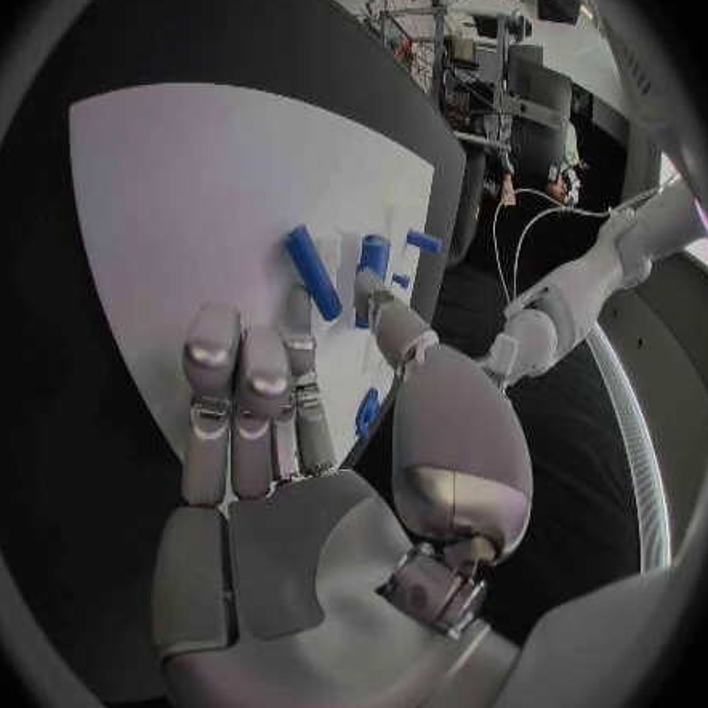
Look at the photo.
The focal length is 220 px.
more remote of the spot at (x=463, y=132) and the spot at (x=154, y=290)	The spot at (x=463, y=132).
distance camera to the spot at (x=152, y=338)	6.6 centimeters.
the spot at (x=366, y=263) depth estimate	15.1 centimeters.
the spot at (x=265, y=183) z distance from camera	8.7 centimeters.
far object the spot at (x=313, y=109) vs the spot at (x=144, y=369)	The spot at (x=313, y=109).
